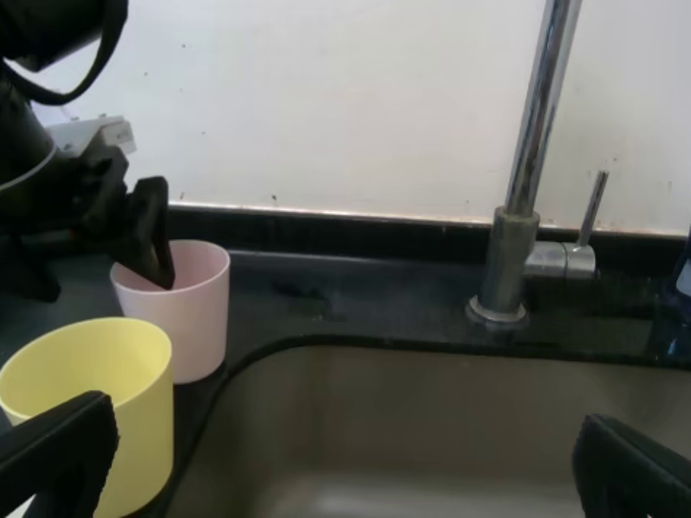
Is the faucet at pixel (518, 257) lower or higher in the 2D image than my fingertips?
higher

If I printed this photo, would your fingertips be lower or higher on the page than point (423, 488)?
higher

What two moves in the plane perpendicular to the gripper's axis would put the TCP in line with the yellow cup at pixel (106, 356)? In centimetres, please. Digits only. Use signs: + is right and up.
-14, -10

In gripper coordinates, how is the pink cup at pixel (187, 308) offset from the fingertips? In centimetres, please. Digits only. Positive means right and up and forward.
-11, -10, +19

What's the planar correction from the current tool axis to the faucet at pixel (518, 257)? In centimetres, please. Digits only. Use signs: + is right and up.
+14, -11

